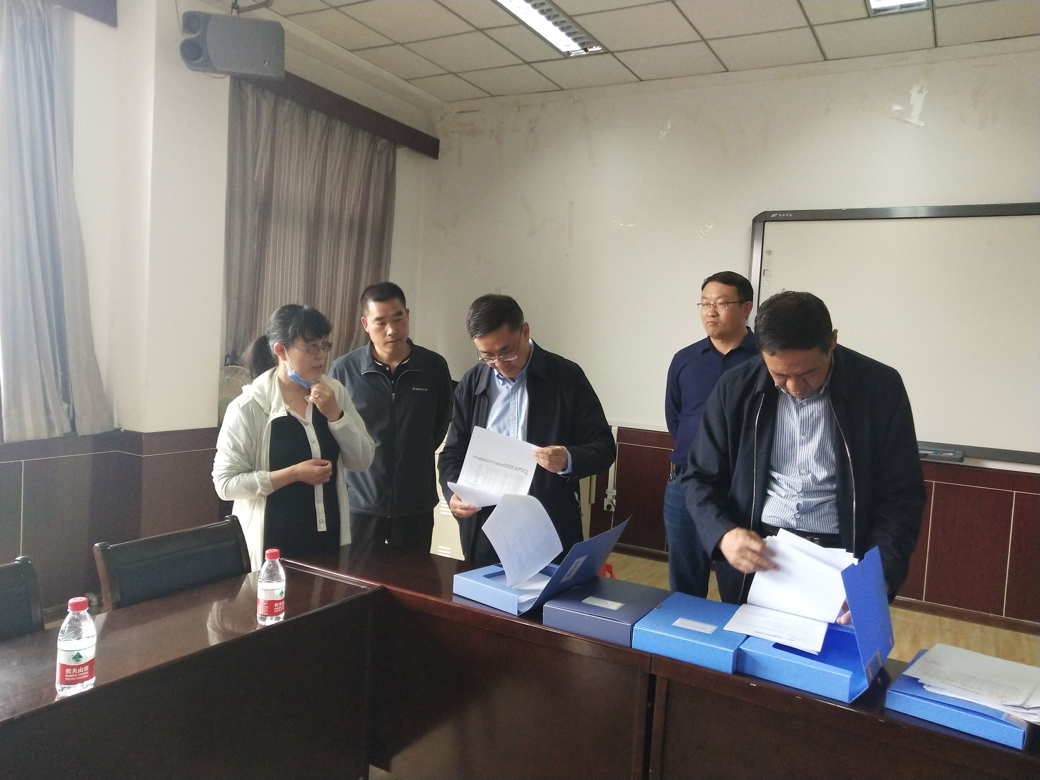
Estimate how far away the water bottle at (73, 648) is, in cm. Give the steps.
Edges: (77, 597), (74, 694)
Physical size ~ 17.8 cm
Size in the image = sqrt((77 - 74)**2 + (694 - 597)**2) = 97 px
Focal length ~ 900 px
Distance from the camera = focal length * physical size / size in the image = 900 * 17.8 / 97 = 165.2 cm
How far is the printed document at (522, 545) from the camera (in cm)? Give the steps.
Edges: (504, 495), (538, 572)
Physical size ~ 22.4 cm
Size in the image = sqrt((538 - 504)**2 + (572 - 495)**2) = 84 px
Distance from the camera = focal length * physical size / size in the image = 900 * 22.4 / 84 = 240.0 cm
